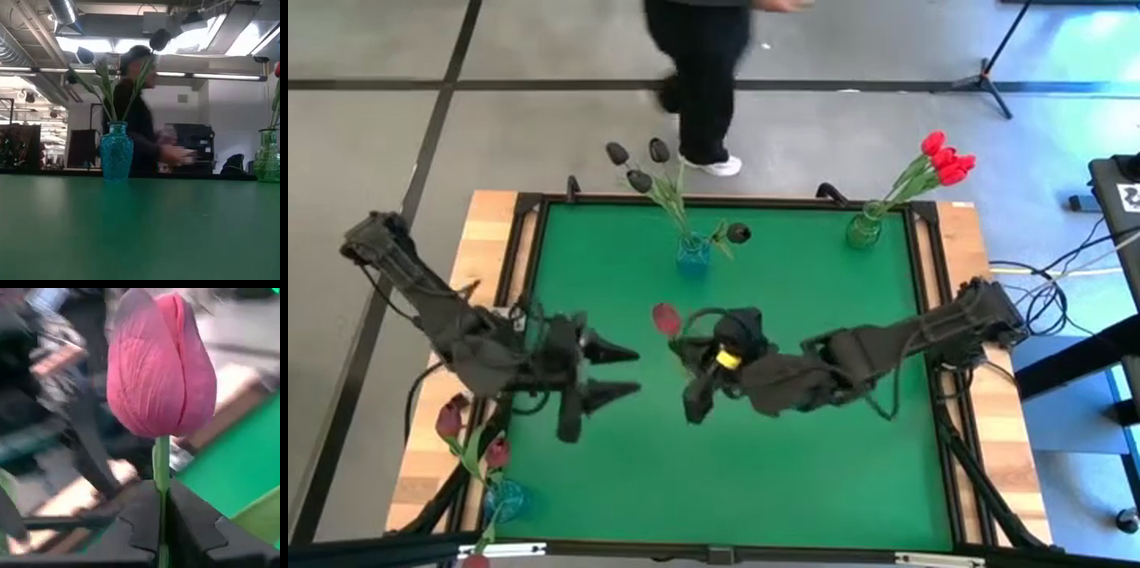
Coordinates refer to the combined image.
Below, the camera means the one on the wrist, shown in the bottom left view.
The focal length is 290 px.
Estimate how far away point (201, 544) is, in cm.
6.2
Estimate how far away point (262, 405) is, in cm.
65.0
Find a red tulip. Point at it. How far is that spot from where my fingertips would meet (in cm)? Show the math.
Where the fingertips would meet: pixel (156, 495), depth ≈ 10.9 cm
Red tulip: pixel (160, 364), depth ≈ 8.8 cm
Ahead = object depth - fingertip depth = 8.8 - 10.9 = -2.1 cm
Right of the fingertips ≈ -0.1 cm
Down from the fingertips ≈ -4.3 cm
Total distance = √(ahead² + right² + down²) = √((-2.1)² + (-0.1)² + (-4.3)²) = 4.8 cm
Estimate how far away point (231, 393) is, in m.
0.714
